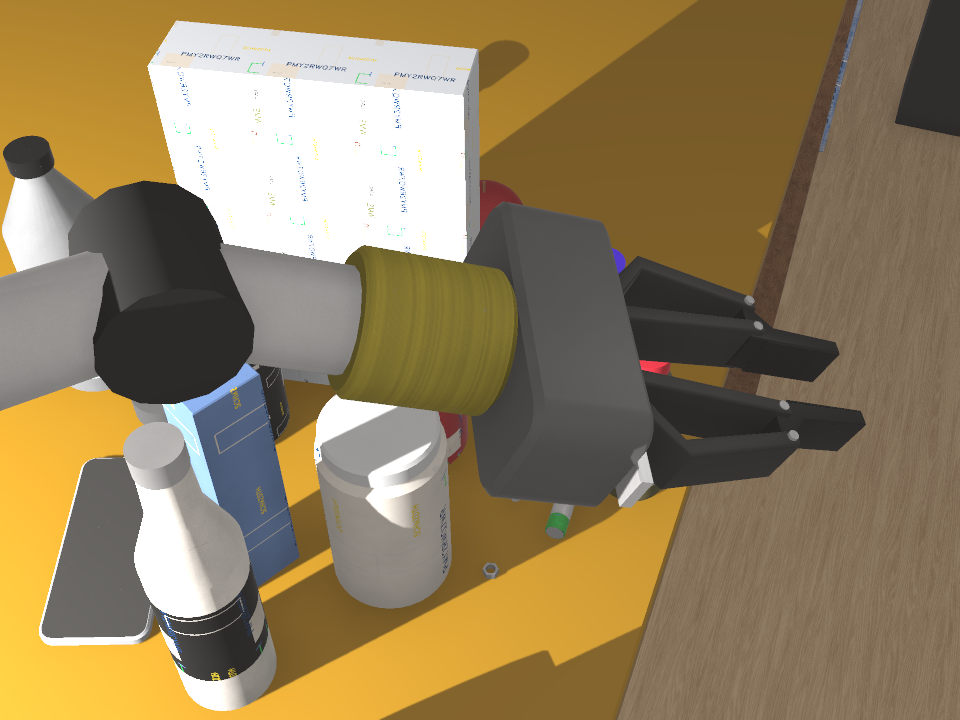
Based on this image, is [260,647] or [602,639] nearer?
[260,647]

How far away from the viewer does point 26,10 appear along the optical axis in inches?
50.40

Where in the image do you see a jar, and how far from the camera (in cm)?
(385, 499), 68.8 cm

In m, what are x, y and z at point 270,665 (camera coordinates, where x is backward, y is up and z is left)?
(-0.742, -0.192, 0.132)

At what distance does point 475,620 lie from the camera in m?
0.779

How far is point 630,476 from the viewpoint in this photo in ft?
1.496

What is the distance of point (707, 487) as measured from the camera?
1.985 m

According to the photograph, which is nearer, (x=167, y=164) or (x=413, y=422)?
(x=413, y=422)

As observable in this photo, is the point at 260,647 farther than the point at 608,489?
Yes

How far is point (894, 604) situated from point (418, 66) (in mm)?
1423

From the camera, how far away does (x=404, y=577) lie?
2.472 feet

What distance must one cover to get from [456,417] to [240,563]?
0.728ft

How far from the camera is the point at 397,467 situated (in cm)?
67.7

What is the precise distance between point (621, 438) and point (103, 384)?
58.5cm

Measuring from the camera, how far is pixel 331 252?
2.654 feet

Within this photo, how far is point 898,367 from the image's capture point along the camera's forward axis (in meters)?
2.163

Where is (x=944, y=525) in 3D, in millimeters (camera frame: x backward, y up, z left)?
(-1931, -271, -760)

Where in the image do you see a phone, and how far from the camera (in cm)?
(99, 564), 80.0 cm

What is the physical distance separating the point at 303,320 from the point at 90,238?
0.261ft
